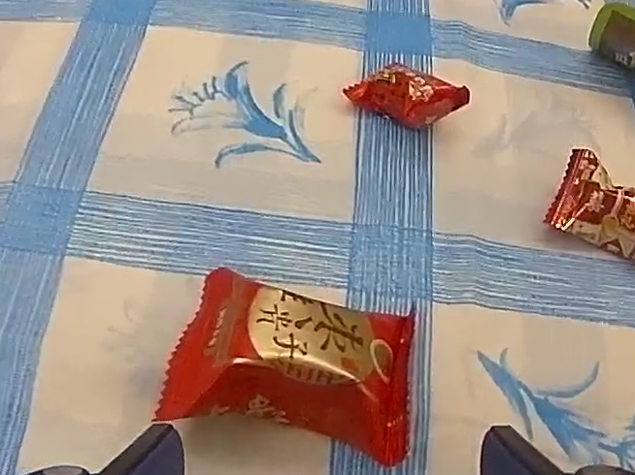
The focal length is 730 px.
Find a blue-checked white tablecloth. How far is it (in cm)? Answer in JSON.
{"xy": [62, 56], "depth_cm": 27.4}
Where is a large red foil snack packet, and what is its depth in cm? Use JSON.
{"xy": [289, 364], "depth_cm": 18.3}
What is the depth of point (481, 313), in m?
0.232
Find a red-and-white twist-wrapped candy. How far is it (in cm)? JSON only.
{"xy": [621, 212], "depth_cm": 24.2}
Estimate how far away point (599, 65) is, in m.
0.306
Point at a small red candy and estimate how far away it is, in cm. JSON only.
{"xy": [405, 97], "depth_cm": 25.5}
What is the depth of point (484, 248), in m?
0.246
